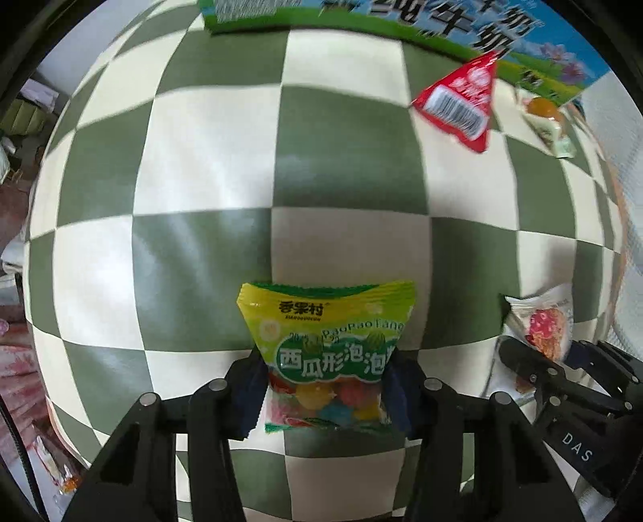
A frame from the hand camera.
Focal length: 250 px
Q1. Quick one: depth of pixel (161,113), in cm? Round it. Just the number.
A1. 10

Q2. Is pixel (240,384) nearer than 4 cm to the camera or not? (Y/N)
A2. N

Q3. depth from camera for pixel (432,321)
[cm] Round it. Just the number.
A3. 13

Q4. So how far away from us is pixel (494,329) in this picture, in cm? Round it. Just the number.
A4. 13

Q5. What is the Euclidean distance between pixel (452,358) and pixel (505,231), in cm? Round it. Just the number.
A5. 9

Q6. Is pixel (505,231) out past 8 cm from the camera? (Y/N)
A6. Y

